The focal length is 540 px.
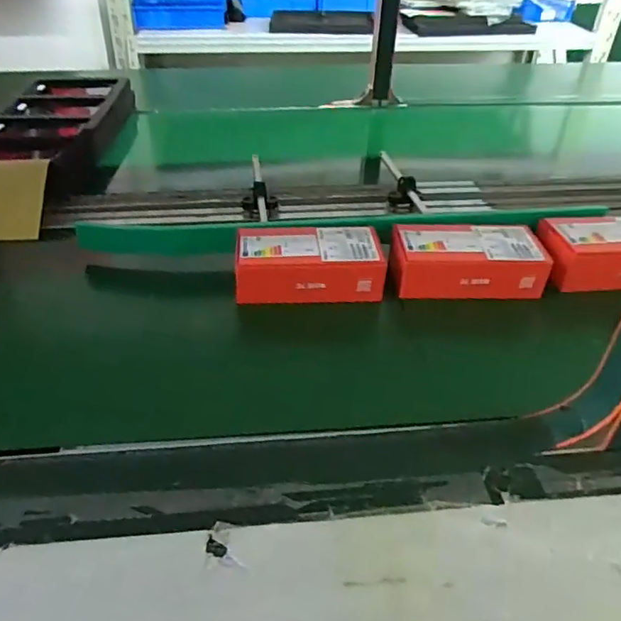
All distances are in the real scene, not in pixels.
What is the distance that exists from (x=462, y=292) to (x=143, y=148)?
176.3 cm

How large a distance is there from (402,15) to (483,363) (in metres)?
1.753

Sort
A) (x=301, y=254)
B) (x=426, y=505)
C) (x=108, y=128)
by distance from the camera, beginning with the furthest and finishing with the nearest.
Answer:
(x=108, y=128)
(x=301, y=254)
(x=426, y=505)

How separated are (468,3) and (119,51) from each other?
128.9 cm

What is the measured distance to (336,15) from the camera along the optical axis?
2035 millimetres

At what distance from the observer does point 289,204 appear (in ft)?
2.737

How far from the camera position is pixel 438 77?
2432 millimetres

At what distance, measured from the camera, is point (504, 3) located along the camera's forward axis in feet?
6.687

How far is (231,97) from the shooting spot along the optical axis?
208.7cm

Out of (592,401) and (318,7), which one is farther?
(318,7)

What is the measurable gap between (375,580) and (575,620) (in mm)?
137

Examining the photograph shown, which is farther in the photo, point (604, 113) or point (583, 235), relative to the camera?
point (604, 113)

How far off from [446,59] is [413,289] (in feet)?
6.739

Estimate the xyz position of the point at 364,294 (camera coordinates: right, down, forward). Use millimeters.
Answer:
(65, -20, 663)

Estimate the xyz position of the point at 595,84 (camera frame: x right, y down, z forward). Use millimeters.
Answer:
(1141, -913, 2183)

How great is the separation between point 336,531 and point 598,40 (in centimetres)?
239.6

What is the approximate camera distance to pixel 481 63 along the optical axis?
2479mm

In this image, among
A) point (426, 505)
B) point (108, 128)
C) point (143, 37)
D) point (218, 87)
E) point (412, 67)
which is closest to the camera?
point (426, 505)

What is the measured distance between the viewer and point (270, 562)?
41.6 centimetres

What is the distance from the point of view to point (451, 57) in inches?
91.81

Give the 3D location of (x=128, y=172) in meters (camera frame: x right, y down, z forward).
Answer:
(-0.726, -0.552, 2.087)

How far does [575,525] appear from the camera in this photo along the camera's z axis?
44.3cm

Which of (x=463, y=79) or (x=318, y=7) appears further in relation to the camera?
(x=463, y=79)
